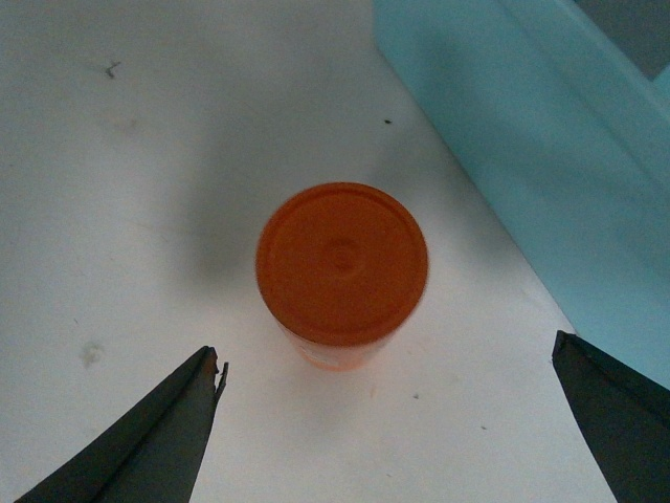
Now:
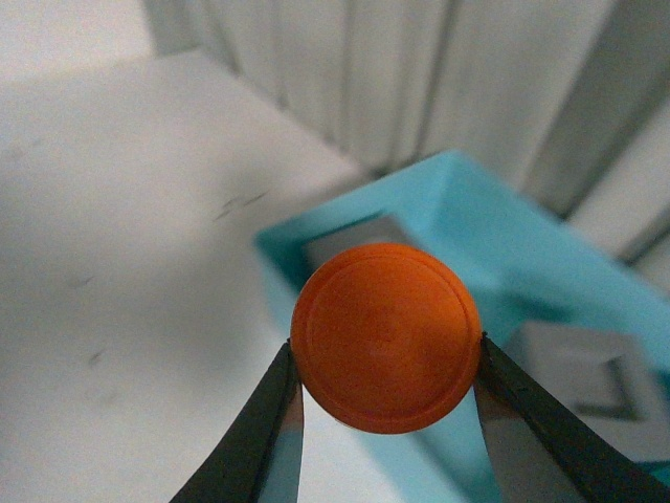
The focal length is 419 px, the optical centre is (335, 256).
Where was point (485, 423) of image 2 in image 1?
on the gripper
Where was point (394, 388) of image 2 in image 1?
moved
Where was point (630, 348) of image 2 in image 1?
out of view
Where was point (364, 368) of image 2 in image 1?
moved
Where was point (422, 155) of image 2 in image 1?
out of view
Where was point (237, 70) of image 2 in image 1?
out of view
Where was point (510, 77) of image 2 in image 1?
out of view
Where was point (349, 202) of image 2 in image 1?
out of view
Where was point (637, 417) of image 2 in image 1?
out of view
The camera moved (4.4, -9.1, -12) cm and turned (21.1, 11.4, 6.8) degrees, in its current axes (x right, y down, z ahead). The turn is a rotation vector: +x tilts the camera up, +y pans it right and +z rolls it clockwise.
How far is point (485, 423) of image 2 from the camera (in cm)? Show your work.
Match in image 1: it moves with the camera, so can't triangulate
Depth ≈ 8.8 cm
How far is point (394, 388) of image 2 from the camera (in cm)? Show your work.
Match in image 1: it moved, so can't triangulate
Depth ≈ 9.0 cm
